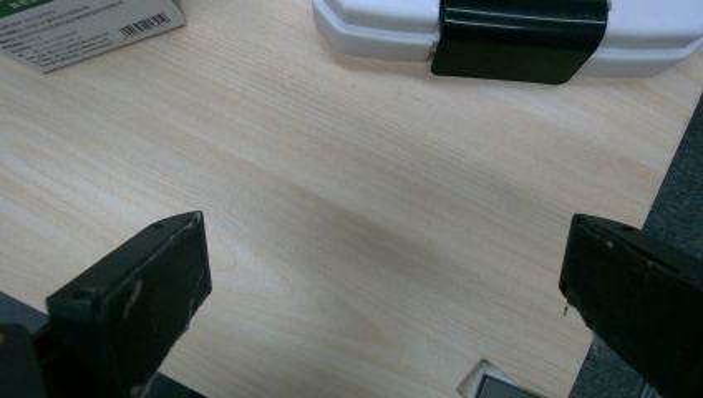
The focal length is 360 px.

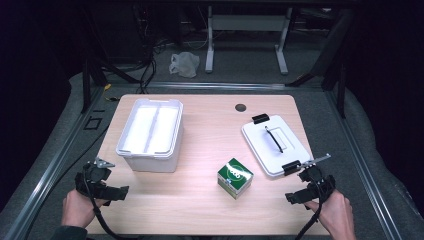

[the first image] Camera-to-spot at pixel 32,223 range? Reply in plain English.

Estimated at 173 mm.

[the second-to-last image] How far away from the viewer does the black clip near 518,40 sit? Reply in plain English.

I'd say 151 mm.

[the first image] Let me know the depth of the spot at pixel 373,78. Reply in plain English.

The camera is 175 mm from the spot at pixel 373,78.

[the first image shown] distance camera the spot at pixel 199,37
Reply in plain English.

It's 177 mm away.

